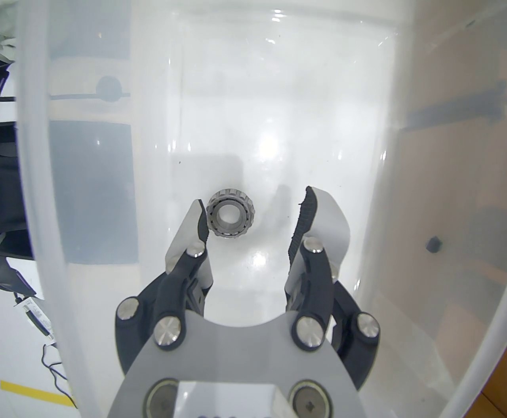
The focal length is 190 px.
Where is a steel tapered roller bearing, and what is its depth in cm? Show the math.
Position in the image: (231, 214)
Opposite edges: (227, 189), (234, 238)
Apparent size = sqrt((234 - 227)**2 + (238 - 189)**2) = 49 px
Physical size ~ 3.8 cm
Depth = focal length * physical size / apparent size = 190 * 3.8 / 49 = 14.7 cm
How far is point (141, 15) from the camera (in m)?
0.127
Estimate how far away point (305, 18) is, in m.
0.127
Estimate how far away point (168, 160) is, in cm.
14.8
